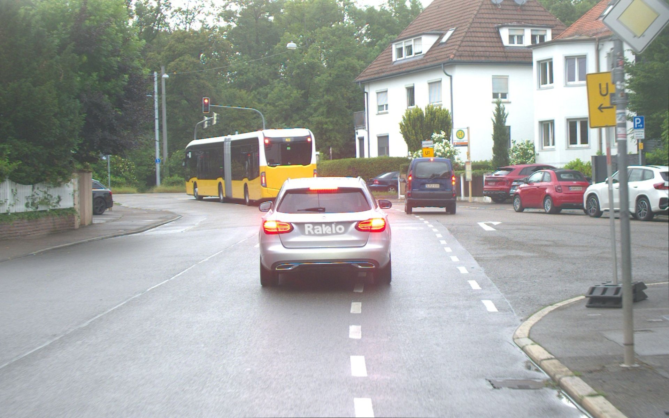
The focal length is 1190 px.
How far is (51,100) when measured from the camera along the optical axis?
31.3 metres

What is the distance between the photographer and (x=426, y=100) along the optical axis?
72552 mm

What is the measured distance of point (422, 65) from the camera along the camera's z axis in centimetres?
7241

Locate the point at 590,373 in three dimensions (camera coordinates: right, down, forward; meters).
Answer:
(2.05, 1.33, 9.48)

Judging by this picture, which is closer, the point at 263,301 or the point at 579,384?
the point at 579,384

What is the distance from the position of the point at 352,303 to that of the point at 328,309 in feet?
2.29

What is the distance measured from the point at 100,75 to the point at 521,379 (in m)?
28.9

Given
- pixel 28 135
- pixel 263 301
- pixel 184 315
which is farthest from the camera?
pixel 28 135

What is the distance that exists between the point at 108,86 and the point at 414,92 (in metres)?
39.1

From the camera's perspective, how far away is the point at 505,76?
68923 mm

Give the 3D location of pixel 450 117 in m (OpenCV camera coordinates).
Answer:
(6.07, -4.43, 61.21)

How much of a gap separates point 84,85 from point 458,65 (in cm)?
3780

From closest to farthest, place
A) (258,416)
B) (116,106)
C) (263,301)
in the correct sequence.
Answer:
(258,416)
(263,301)
(116,106)

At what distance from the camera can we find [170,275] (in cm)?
1886

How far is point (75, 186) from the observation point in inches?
1372

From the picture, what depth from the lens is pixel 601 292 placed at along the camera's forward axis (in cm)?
1596

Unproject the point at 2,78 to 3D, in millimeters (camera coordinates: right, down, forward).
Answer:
(-8566, -3246, 30993)

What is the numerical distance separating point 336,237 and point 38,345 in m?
4.72

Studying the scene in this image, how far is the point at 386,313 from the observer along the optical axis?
13.6m

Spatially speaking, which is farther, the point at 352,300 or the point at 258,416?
the point at 352,300

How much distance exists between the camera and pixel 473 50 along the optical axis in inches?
2678

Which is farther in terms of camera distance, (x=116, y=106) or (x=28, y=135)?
(x=116, y=106)

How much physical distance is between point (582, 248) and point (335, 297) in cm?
869
